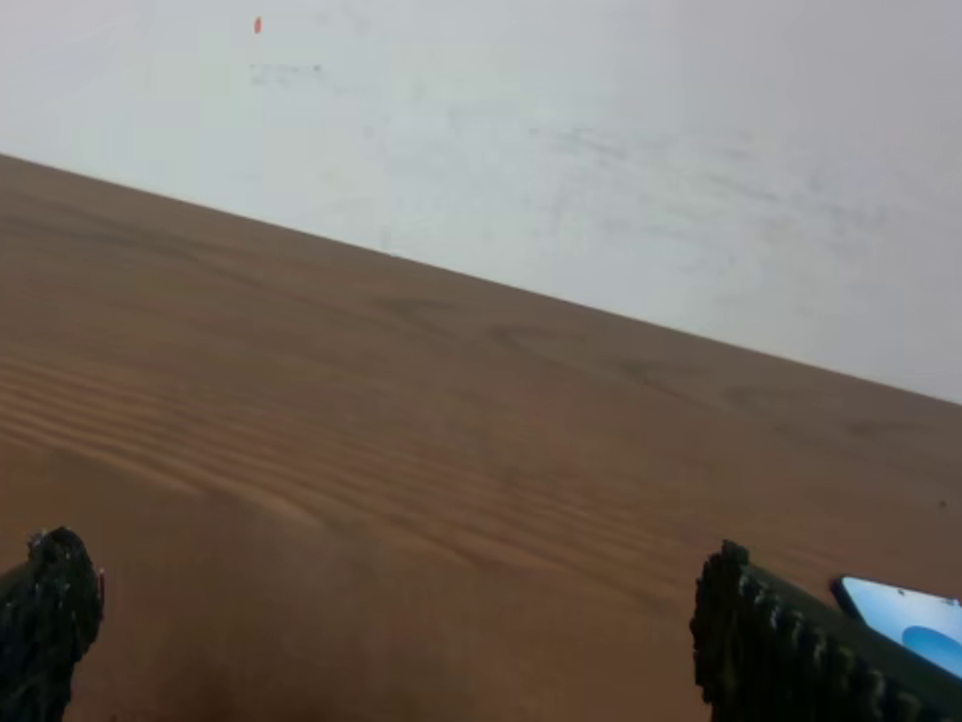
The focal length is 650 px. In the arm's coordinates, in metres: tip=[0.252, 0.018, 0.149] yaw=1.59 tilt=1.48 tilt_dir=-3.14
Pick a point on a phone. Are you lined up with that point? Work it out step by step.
Phone: pixel (922, 620)
Going straight down, the gripper lands: below the image
Offset right in the image ≈ 0.327 m
Offset up in the image ≈ 0.163 m
Image right, in the arm's axes = (cos(yaw), sin(yaw)) = (cos(1.59), sin(1.59)) = (-0.019, 1.000)
Image up, in the arm's axes = (-sin(yaw), cos(yaw)) = (-1.000, -0.019)
Move = offset right · image right + offset up · image up = 0.327 · (-0.019, 1.000) + 0.163 · (-1.000, -0.019) = (-0.169, 0.324) m
New position = tip + move = (0.252, 0.018) + (-0.169, 0.324) = (0.083, 0.342) m
Distance to move = √((-0.169)² + 0.324²) = 0.365 m
Lined up (within 0.02 m)? 0.365 ≥ 0.02, so no
